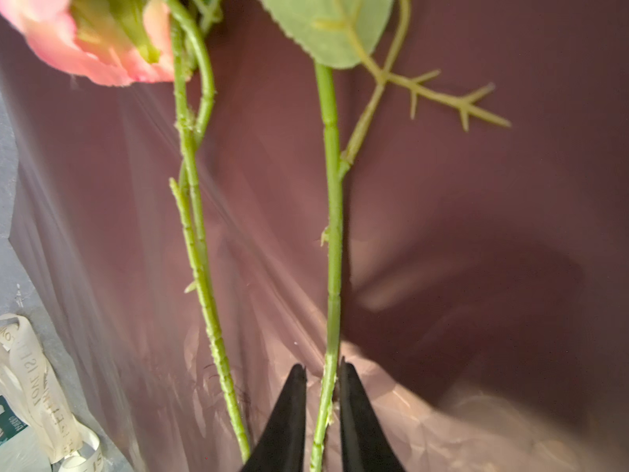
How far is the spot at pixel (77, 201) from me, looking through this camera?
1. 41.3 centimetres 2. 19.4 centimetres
2. 19.4 centimetres
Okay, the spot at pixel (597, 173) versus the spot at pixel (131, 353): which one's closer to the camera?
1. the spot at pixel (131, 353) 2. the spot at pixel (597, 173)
2. the spot at pixel (597, 173)
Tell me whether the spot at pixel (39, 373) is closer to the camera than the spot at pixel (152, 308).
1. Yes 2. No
2. No
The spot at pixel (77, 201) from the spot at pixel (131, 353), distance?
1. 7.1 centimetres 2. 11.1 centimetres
2. 11.1 centimetres
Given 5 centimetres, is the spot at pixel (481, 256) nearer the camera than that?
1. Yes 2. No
2. No
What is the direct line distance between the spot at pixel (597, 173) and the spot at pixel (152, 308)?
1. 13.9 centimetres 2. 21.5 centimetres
2. 21.5 centimetres
